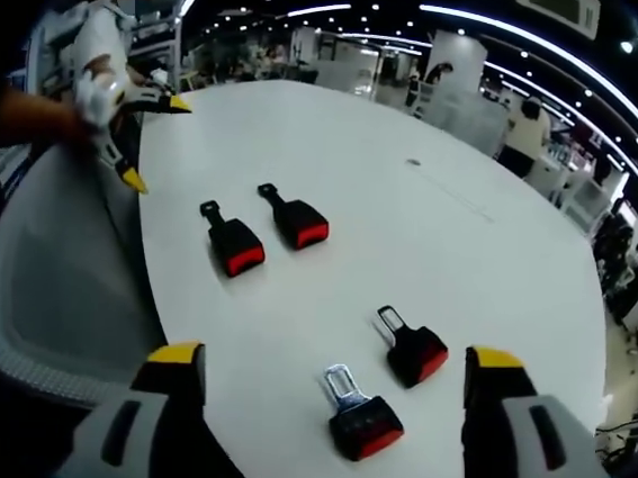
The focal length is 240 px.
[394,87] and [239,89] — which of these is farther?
[394,87]

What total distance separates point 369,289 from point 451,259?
0.153 meters

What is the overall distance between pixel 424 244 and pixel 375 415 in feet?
0.841

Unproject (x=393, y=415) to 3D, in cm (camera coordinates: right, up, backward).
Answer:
(5.8, -13.9, -14.3)

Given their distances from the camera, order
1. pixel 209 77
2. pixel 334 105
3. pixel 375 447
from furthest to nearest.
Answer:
pixel 209 77, pixel 334 105, pixel 375 447

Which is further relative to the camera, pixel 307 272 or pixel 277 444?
pixel 307 272

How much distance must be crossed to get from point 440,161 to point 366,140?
0.230 meters

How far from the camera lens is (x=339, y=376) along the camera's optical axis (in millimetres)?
190

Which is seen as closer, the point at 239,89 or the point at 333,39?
the point at 239,89

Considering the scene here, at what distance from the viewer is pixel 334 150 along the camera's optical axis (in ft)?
1.792

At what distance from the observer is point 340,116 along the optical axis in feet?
2.644

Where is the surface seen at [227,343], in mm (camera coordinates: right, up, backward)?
(-87, -99, -199)

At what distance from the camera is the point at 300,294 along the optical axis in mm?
251

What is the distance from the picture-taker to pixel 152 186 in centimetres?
37.3

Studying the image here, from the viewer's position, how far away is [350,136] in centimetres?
63.6

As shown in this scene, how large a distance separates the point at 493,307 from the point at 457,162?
0.555m

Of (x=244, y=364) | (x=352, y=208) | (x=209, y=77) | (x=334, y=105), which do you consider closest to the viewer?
(x=244, y=364)

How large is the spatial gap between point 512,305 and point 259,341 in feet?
1.157

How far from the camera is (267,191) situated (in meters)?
0.372

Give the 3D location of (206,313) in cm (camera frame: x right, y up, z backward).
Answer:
(-11.6, -7.6, -21.8)

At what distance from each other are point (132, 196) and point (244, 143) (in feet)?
0.967

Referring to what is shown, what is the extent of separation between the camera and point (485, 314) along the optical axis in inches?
9.80

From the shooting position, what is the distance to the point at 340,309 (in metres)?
0.242
